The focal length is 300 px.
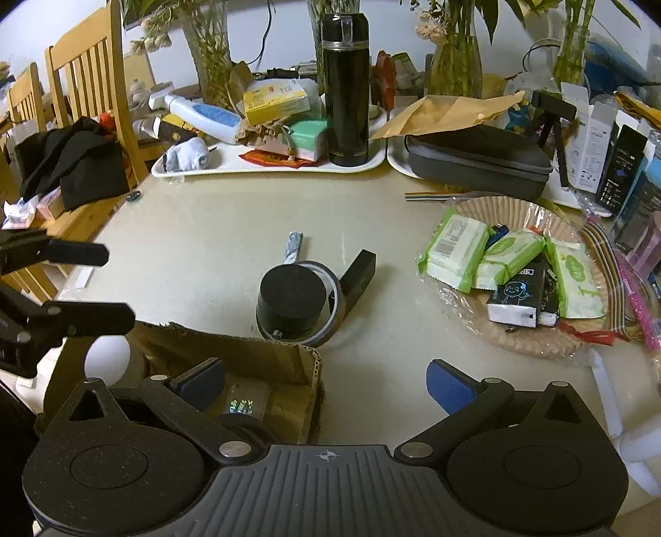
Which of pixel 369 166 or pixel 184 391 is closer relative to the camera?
pixel 184 391

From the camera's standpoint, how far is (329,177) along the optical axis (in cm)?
45.1

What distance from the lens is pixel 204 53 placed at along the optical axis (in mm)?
450

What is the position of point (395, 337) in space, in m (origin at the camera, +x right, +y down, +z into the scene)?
(0.064, 0.047, 0.283)

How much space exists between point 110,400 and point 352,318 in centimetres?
24.6

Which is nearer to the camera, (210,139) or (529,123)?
(529,123)

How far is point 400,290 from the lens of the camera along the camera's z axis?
314 millimetres

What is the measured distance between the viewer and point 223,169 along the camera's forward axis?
0.460 meters

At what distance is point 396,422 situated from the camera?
0.766 ft

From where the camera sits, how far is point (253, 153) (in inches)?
19.64

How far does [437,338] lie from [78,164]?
2.802 feet

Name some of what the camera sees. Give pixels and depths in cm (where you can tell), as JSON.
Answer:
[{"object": "small silver foil-wrapped stick", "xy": [292, 247], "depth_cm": 34.9}, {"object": "open brown corrugated cardboard box", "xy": [244, 355], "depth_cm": 22.6}, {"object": "slim black rectangular block", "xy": [360, 274], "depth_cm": 29.2}, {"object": "white round-lidded jar", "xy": [106, 358], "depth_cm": 20.8}, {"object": "white plastic tray", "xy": [231, 165], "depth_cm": 48.9}, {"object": "thin dark tape ring", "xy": [331, 308]}]

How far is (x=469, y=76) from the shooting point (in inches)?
16.51

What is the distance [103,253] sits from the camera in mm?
192

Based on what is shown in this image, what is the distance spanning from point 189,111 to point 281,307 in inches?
19.21

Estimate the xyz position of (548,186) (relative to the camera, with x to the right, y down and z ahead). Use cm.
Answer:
(38.8, -17.6, 41.8)

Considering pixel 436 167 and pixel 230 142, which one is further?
pixel 230 142

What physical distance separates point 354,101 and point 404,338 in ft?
1.064
